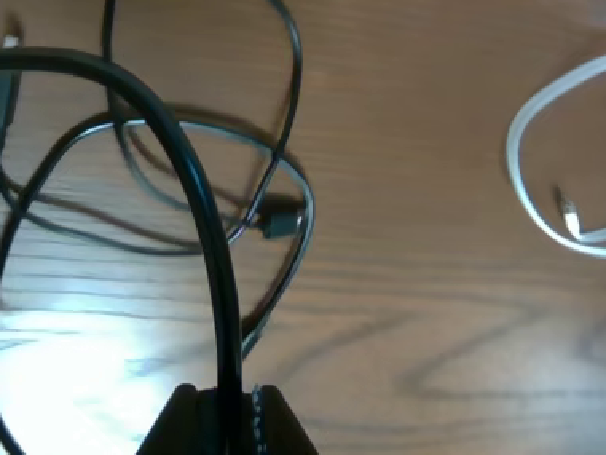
At what distance from the camera does the spot at pixel column 112, row 155 appear? Answer in metres. Digits only.
0.214
At what distance from the camera does the spot at pixel column 519, row 259 appear? Answer in metres. Digits only.
0.335
At what distance from the camera does the spot at pixel column 340, row 449 appear? Answer in metres. Digits only.
0.315
At what distance from the camera does the spot at pixel column 432, row 323 appear? Answer in metres. Digits only.
0.319
At what distance from the camera does the spot at pixel column 373, row 131 appear? Answer in metres. Digits only.
0.267
At what distance from the camera does the spot at pixel column 184, row 112 appear? Answer in metres. Digits only.
0.223
what depth is the spot at pixel column 188, row 348 at
Answer in metres. Digits only.
0.254
